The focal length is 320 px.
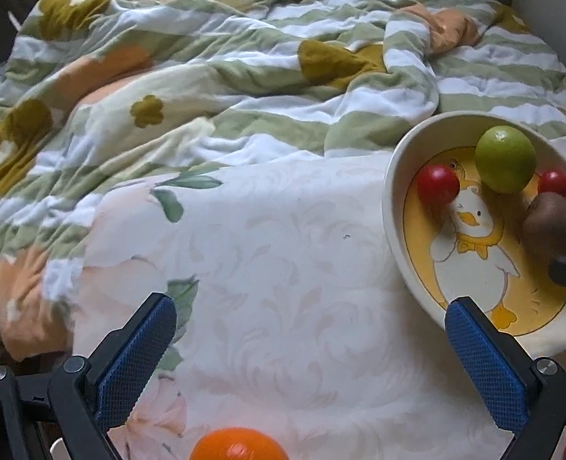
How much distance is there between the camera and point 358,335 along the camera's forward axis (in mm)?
191

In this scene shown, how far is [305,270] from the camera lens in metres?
0.213

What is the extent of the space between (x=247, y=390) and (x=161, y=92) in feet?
1.742

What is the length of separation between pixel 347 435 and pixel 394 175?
0.553ft

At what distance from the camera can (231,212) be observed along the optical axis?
23.8cm

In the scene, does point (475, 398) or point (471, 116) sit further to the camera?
point (471, 116)

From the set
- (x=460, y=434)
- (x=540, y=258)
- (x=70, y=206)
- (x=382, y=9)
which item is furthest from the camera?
(x=382, y=9)

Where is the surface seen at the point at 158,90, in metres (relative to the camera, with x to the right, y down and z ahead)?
(-0.237, -0.253, 0.527)

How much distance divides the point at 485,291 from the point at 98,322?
279 millimetres

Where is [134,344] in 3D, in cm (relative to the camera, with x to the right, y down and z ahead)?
(-4.4, 3.4, 8.3)

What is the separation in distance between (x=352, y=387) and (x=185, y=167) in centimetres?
43.0

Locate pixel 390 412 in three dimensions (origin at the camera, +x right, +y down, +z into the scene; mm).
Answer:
(62, 114, 166)

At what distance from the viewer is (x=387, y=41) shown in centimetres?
53.7

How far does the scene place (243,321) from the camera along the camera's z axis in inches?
7.94

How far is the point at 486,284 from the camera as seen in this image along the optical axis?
187 millimetres

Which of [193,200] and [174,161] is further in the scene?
[174,161]

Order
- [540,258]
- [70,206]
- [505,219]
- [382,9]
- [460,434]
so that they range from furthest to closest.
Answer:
[382,9] > [70,206] > [505,219] > [540,258] > [460,434]

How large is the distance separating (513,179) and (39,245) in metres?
0.685

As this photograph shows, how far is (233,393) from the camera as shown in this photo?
0.595 feet

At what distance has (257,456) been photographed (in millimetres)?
132

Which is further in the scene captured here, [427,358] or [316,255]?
[316,255]

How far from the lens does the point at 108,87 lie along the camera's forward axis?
56.0 centimetres

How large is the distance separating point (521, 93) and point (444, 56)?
0.201 meters
